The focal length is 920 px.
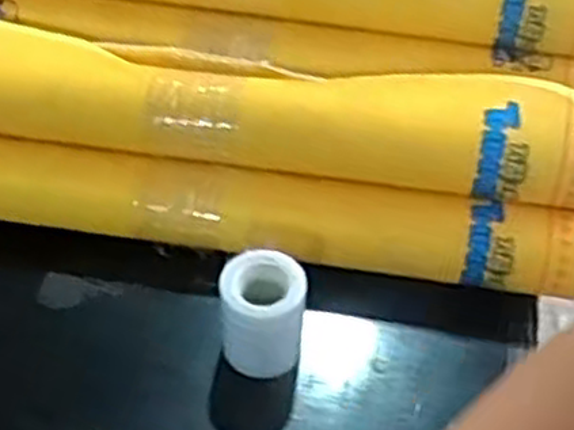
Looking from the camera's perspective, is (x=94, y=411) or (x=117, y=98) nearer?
(x=94, y=411)

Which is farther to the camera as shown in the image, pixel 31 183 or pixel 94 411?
pixel 31 183

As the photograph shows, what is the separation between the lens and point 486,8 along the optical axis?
645mm

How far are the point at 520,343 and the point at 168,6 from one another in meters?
0.347

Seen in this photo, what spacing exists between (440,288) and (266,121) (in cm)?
16.4

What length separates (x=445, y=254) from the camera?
611mm

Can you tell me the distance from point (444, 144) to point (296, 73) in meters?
0.118

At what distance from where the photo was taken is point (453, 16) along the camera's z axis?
65.3 centimetres

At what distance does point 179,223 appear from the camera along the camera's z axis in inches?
25.08

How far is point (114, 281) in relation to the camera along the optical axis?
2.097ft

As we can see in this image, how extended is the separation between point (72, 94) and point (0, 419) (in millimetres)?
223

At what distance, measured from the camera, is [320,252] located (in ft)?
2.066

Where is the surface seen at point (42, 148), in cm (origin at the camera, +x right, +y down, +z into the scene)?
(-17.0, -4.6, 63.8)

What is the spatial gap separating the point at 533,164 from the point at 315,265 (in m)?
0.161

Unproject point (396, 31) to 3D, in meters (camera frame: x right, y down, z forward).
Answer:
(0.078, -0.130, 0.656)

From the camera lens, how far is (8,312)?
2.040 feet

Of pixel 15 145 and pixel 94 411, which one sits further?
pixel 15 145

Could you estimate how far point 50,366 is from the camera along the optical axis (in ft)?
1.932

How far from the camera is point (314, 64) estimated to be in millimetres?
659

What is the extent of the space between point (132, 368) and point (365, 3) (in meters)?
0.301

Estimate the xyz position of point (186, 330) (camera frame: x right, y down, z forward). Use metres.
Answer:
(-0.067, 0.077, 0.613)
